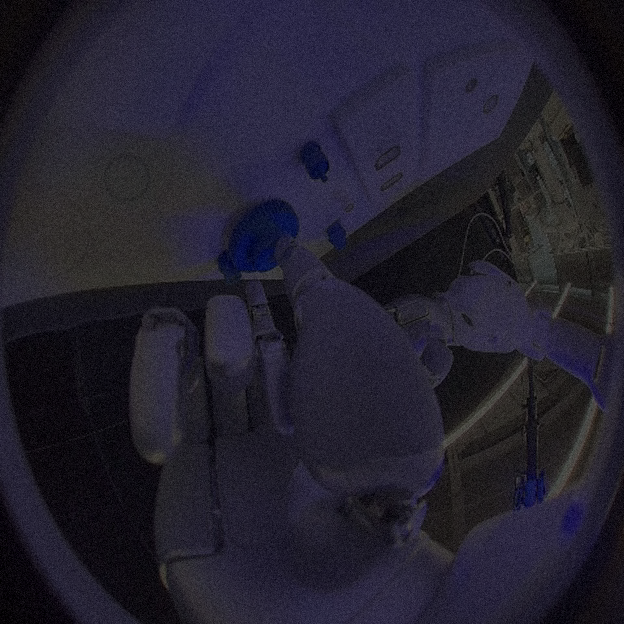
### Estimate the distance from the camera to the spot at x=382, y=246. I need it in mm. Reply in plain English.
Maybe 402 mm.

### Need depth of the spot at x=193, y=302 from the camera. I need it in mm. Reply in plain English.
192 mm, roughly.

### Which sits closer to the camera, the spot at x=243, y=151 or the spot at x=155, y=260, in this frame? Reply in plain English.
Pretty sure it's the spot at x=243, y=151.

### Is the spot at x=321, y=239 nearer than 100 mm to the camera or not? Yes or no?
No.

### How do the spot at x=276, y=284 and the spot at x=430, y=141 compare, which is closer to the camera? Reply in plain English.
The nearer one is the spot at x=430, y=141.

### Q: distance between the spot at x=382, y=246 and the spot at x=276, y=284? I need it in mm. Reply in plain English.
It comes to 282 mm.

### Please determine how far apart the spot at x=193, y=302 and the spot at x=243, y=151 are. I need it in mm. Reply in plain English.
Just about 171 mm.

